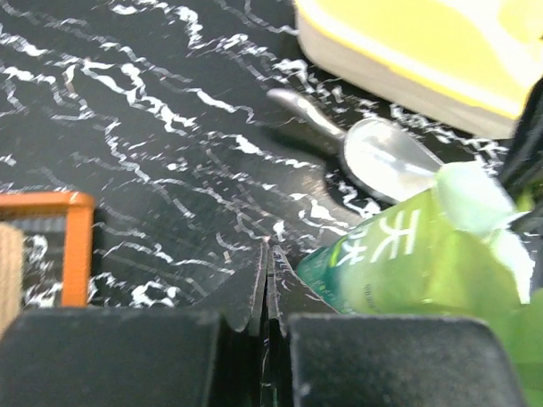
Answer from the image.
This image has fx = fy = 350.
Measured from the camera, the closer of the spot at pixel (140, 61) and the spot at pixel (403, 47) is the spot at pixel (403, 47).
The straight-line distance between the spot at pixel (396, 236) and the spot at pixel (140, 61) is 0.368 m.
Between the spot at pixel (396, 236) and the spot at pixel (195, 158), the nearer to the camera turns out to be the spot at pixel (396, 236).
Comparing the spot at pixel (250, 311) and the spot at pixel (153, 9), the smaller distance from the camera belongs to the spot at pixel (250, 311).
From the viewpoint of this photo, the spot at pixel (338, 119) is 0.420 m away.
The actual distance between the spot at pixel (338, 119) and the spot at pixel (403, 47) is close to 0.106 m.
A string stretched from the spot at pixel (250, 311) to the spot at pixel (195, 158) would measure 0.320 m.
